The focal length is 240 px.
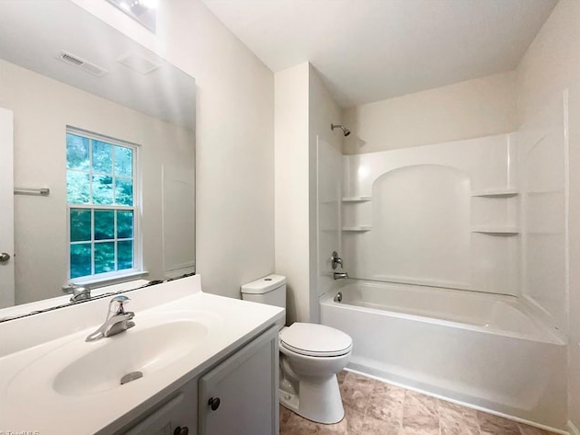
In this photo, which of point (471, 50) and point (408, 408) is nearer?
point (408, 408)

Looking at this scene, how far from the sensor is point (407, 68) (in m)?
2.07

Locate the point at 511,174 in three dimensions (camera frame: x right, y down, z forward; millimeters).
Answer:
(1924, -373, 2061)

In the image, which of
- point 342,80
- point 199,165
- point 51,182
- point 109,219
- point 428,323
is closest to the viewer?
point 51,182

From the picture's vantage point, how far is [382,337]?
1839 mm

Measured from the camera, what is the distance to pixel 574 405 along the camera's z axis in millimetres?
1293

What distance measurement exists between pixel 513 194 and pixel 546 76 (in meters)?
0.89

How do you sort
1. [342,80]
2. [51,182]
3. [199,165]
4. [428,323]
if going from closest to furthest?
[51,182], [199,165], [428,323], [342,80]

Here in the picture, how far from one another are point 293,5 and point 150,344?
1911 mm

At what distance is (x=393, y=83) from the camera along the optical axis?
90.4 inches

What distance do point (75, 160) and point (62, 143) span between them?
2.6 inches

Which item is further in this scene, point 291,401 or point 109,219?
point 291,401

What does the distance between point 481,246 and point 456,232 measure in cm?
23

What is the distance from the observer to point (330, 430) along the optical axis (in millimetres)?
1381

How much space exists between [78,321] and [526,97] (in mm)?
3147

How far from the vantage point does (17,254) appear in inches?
30.8

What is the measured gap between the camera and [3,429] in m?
0.47

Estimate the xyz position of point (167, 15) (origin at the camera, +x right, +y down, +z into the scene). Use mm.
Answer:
(-628, -1038, 1236)

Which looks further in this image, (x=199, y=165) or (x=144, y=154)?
(x=199, y=165)

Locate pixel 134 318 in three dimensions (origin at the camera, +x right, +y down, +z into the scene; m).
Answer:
(-0.65, 0.43, 1.01)

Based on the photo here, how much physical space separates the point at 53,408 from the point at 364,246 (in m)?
2.54

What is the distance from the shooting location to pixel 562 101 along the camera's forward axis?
139 cm

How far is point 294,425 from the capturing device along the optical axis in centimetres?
143
